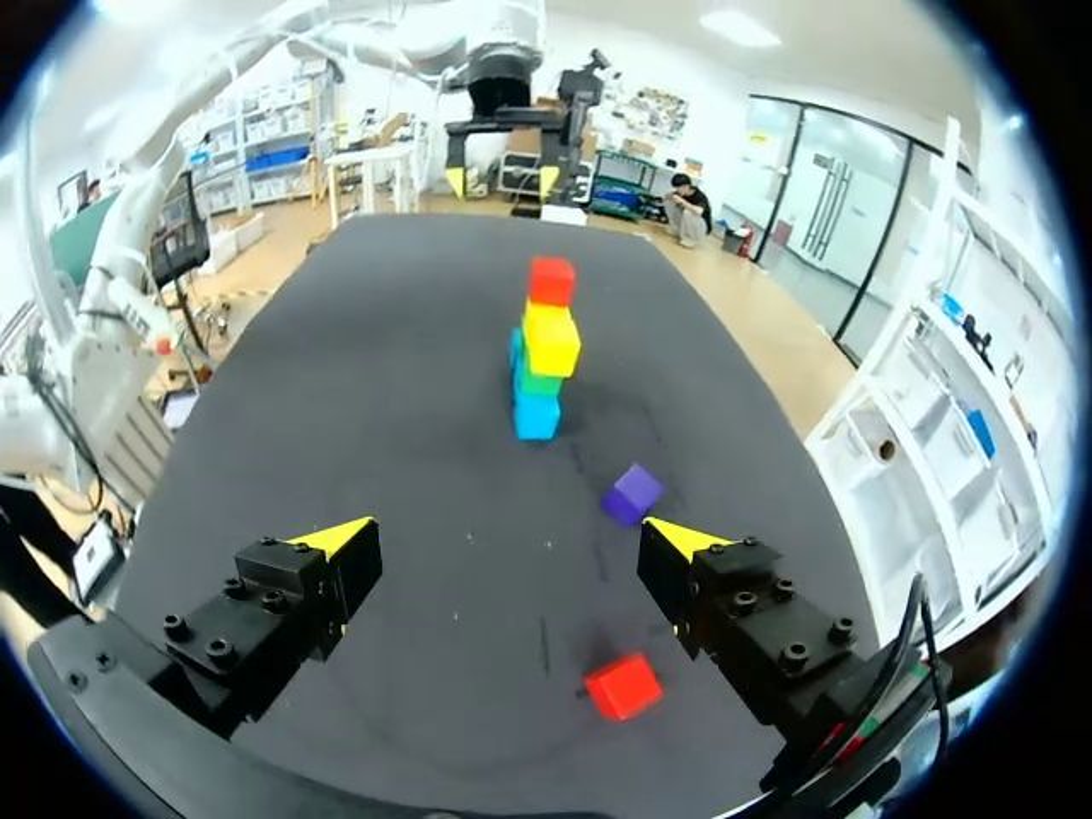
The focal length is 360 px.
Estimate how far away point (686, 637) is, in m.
0.066
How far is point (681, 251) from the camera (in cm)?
322.6
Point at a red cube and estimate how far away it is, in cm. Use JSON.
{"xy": [551, 273], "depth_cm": 26.2}
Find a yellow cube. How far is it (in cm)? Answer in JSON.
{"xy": [551, 336], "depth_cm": 24.8}
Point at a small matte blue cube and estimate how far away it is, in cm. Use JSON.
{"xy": [536, 410], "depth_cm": 27.9}
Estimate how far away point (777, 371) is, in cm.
193.4
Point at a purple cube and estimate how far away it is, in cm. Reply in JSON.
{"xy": [635, 490], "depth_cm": 23.6}
